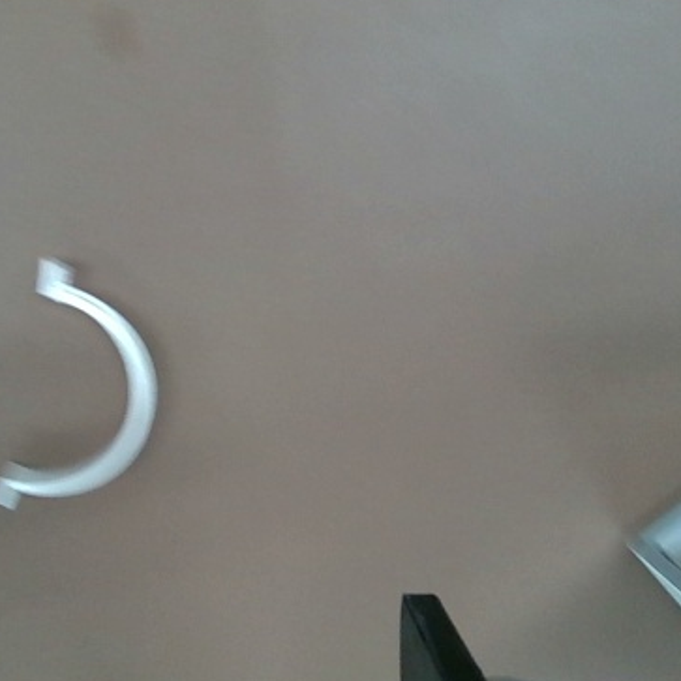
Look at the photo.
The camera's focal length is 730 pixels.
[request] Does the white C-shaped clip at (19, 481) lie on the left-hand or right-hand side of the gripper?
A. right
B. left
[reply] B
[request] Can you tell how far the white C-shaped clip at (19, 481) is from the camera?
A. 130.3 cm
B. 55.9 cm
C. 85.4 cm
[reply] B
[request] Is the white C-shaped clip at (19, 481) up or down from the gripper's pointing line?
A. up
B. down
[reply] B
